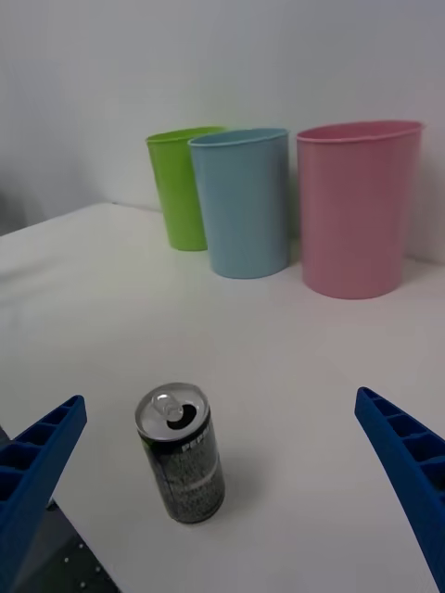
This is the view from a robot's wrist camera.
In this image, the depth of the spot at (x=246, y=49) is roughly 0.643m.
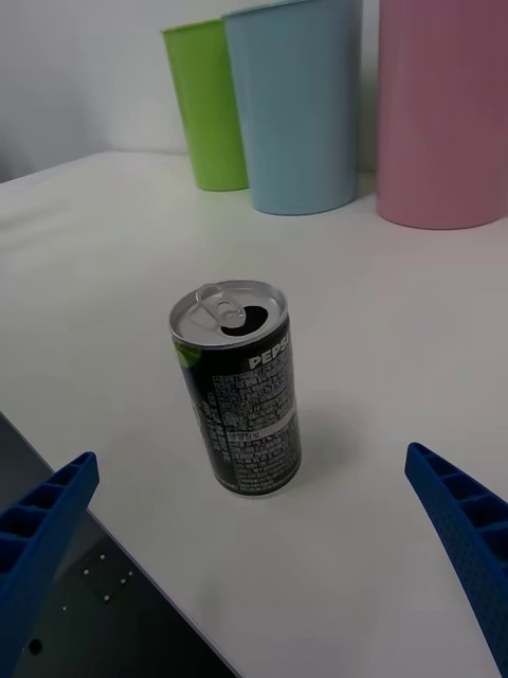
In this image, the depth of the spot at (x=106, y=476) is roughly 0.243m.
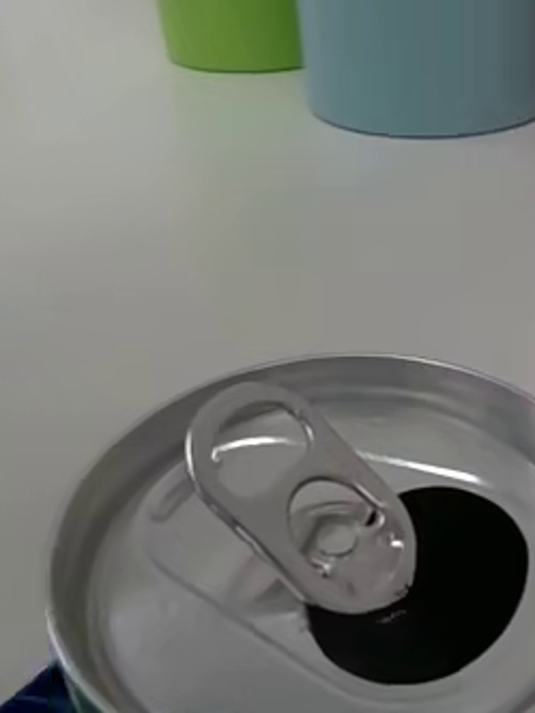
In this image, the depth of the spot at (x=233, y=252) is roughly 0.357m.
